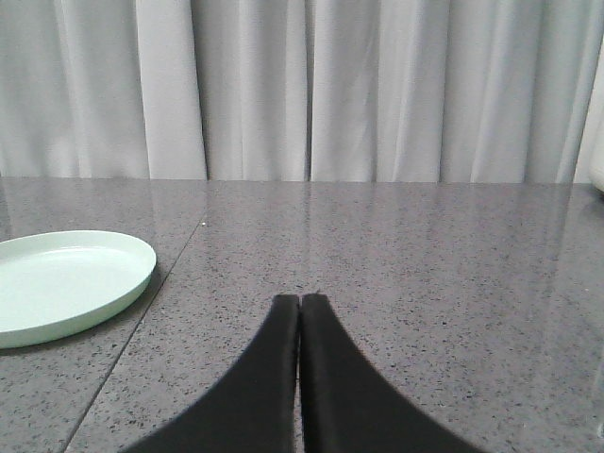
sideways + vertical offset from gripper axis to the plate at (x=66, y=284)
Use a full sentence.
Move the gripper 20.6 cm to the left and 13.9 cm down.
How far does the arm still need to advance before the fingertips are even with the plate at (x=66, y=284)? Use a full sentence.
The forward distance from the fingertips along the tool axis to the plate at (x=66, y=284) is 26.4 cm.
